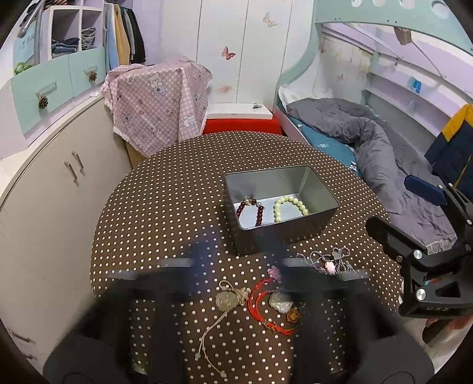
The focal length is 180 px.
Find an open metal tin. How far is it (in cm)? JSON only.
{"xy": [267, 173], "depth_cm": 26.6}
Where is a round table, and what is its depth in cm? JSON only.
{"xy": [165, 206], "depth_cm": 28.0}
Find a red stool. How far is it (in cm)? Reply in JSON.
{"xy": [239, 125], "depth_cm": 143.4}
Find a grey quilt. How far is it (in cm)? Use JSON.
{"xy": [369, 141], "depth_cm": 85.8}
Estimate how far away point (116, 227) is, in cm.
23.8
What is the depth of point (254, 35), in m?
1.199
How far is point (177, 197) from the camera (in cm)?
29.9
